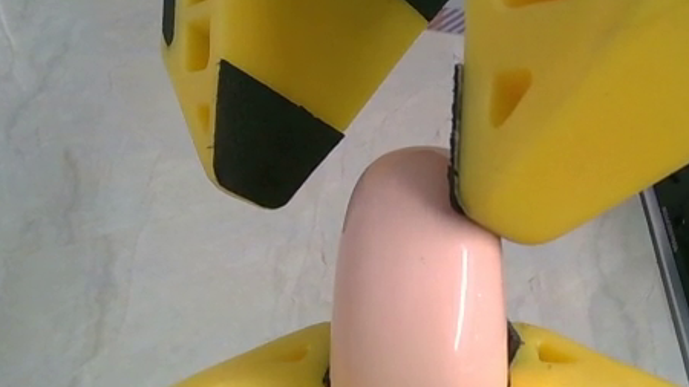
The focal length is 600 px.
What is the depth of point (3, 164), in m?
0.445
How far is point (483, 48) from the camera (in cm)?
6.5
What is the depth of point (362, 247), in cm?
6.7
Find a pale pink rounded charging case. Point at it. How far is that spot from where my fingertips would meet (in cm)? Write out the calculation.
Where the fingertips would meet: pixel (423, 362), depth ≈ 9.3 cm
Pale pink rounded charging case: pixel (420, 334), depth ≈ 6.1 cm
Ahead = object depth - fingertip depth = 6.1 - 9.3 = -3.2 cm
Right of the fingertips ≈ -0.1 cm
Down from the fingertips ≈ -1.5 cm
Total distance = √(ahead² + right² + down²) = √((-3.2)² + (-0.1)² + (-1.5)²) = 3.5 cm
